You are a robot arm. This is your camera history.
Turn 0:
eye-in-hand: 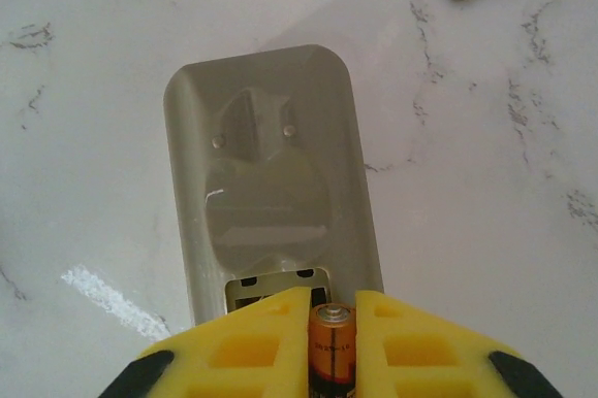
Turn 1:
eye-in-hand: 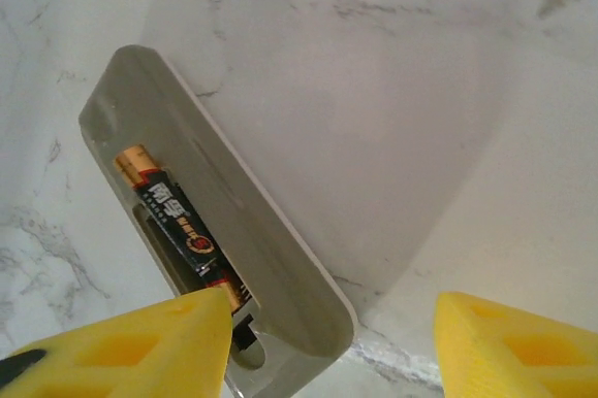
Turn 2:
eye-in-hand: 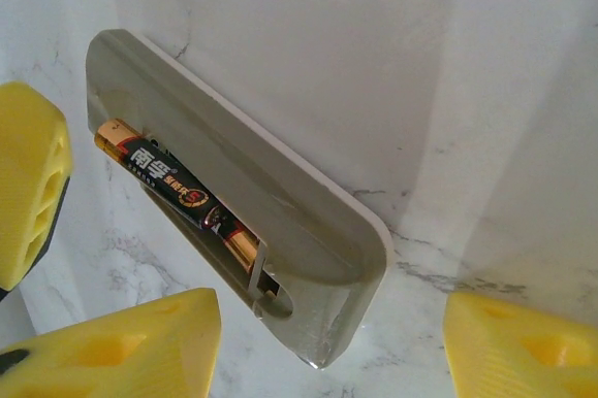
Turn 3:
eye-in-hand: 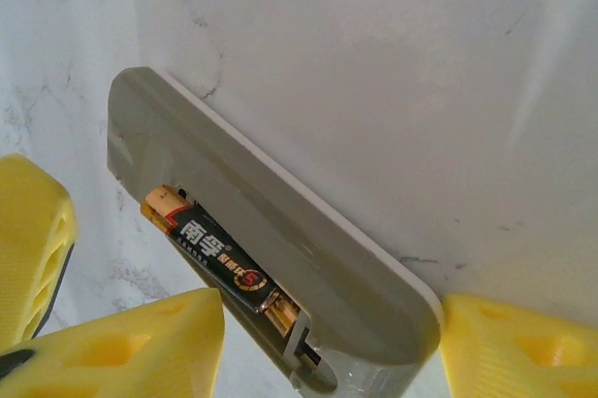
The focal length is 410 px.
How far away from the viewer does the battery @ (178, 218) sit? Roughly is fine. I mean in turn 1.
Maybe 12 centimeters.
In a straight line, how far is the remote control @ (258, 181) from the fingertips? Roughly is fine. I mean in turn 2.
Around 3 centimeters to the remote control @ (258, 181).
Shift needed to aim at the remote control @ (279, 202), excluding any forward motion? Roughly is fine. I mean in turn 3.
It needs 1 centimeter to the left and 2 centimeters up.
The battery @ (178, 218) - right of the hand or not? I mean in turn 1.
no
